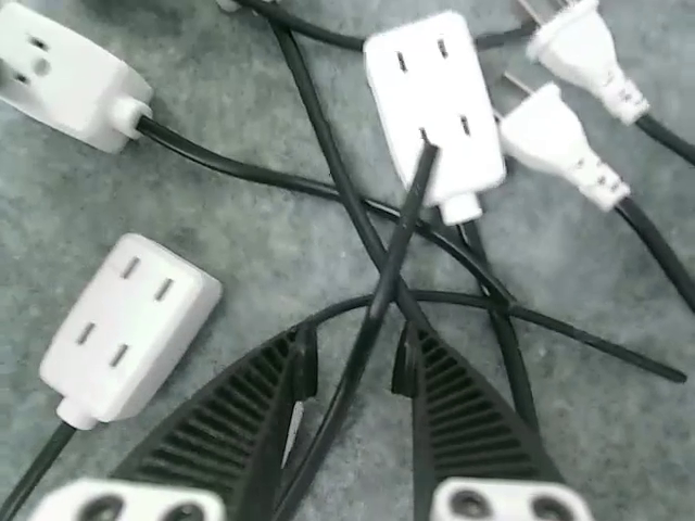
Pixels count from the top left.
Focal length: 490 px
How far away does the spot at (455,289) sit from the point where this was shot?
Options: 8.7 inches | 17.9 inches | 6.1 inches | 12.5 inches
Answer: 6.1 inches
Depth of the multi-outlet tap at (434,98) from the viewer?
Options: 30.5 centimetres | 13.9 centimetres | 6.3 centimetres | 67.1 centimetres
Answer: 13.9 centimetres
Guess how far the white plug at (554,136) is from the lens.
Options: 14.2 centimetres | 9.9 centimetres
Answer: 14.2 centimetres
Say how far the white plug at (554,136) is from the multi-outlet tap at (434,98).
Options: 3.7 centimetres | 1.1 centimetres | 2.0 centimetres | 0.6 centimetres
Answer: 3.7 centimetres
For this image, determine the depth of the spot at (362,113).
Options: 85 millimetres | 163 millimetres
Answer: 163 millimetres
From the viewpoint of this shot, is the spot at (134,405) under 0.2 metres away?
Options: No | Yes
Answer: Yes
